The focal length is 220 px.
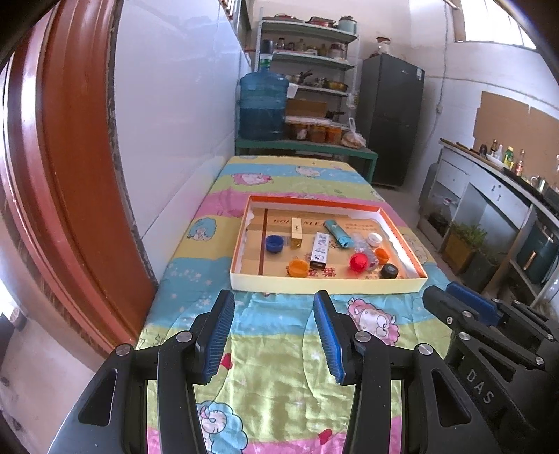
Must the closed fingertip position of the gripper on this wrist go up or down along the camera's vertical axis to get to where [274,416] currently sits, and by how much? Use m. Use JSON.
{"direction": "down", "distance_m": 0.136}

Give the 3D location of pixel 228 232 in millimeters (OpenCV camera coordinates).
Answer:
(-86, -14, 393)

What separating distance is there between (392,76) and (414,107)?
0.416 m

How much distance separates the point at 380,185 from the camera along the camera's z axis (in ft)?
7.192

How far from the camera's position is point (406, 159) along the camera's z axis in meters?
1.976

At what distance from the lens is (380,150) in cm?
192.4

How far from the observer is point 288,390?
0.594ft

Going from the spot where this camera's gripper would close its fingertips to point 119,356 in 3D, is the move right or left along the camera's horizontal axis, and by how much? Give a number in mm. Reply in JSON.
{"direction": "left", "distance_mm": 60}

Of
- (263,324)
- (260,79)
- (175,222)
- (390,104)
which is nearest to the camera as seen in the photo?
(263,324)

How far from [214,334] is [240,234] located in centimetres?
27.0

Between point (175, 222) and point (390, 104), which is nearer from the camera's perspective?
point (175, 222)

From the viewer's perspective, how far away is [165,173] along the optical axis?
292 mm

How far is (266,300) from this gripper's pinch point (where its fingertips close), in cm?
15.3

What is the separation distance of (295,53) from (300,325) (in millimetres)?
2253

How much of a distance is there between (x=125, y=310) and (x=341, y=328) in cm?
23.9

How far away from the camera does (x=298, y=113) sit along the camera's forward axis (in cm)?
109.8

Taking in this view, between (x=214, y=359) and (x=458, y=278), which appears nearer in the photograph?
(x=214, y=359)

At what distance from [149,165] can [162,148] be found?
4.6 cm

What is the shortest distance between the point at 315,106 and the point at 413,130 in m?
1.493

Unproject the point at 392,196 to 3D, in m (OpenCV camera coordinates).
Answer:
(1.214, -0.443, 1.981)

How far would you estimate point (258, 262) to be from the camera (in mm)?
331

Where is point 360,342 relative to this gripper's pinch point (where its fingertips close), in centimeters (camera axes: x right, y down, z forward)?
(3.4, 0.5, -5.7)

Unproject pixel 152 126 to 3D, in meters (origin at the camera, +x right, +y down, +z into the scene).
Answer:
(-0.164, -0.151, 0.225)

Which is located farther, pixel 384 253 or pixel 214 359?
pixel 384 253

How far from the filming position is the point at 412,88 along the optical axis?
4.808 ft

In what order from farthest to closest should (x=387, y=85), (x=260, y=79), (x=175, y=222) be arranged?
(x=387, y=85) > (x=260, y=79) > (x=175, y=222)

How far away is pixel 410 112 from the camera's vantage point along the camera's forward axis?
1643mm
